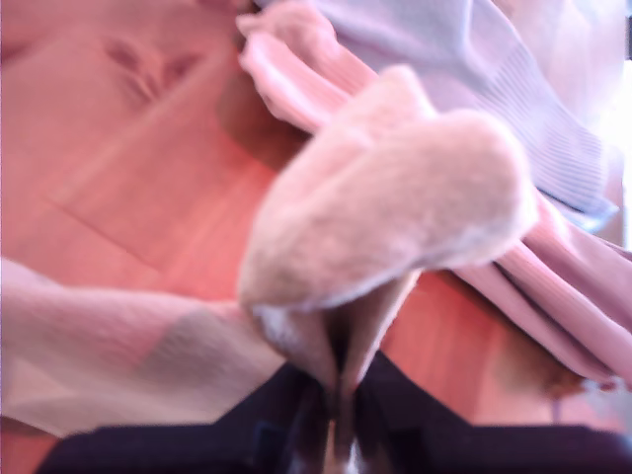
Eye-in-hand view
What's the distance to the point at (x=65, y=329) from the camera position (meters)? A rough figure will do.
around 0.14 m
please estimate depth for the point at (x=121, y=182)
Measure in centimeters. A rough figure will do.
around 17 cm
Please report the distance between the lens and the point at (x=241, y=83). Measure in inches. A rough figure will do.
around 8 in
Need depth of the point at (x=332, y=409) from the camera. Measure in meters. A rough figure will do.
around 0.10 m
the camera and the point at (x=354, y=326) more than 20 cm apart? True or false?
false
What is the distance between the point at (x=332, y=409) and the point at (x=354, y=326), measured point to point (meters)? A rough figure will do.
around 0.02 m
